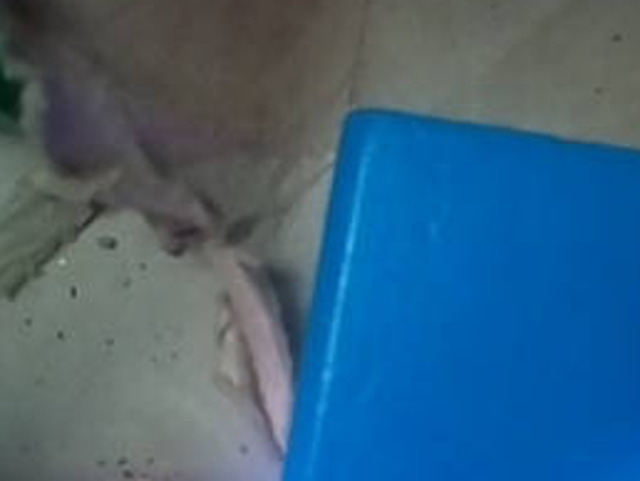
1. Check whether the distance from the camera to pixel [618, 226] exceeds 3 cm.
yes
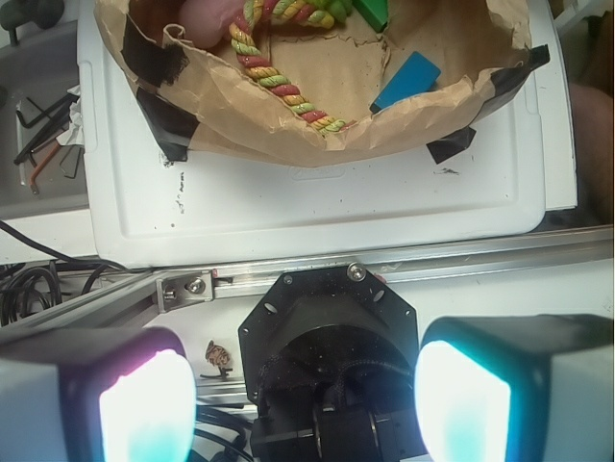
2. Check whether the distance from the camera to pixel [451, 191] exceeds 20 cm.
yes
